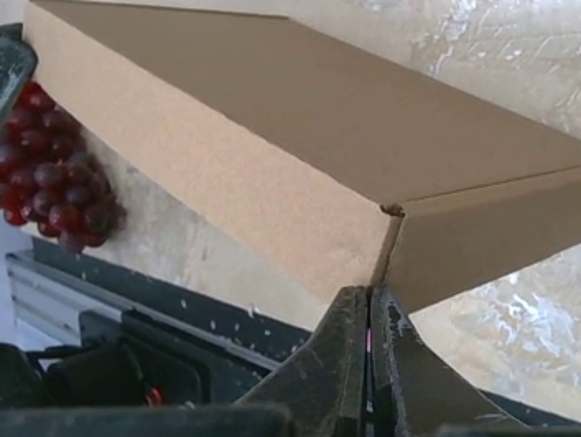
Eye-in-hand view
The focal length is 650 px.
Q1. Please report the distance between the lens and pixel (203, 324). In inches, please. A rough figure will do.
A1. Maybe 19 in.

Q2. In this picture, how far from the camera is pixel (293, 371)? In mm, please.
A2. The camera is 95 mm from pixel (293, 371).

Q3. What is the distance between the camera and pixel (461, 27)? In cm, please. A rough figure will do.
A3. 26 cm from the camera.

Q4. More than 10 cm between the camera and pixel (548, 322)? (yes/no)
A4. Yes.

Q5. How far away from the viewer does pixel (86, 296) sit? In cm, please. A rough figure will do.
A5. 62 cm from the camera.

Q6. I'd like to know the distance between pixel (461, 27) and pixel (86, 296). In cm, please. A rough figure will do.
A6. Close to 46 cm.

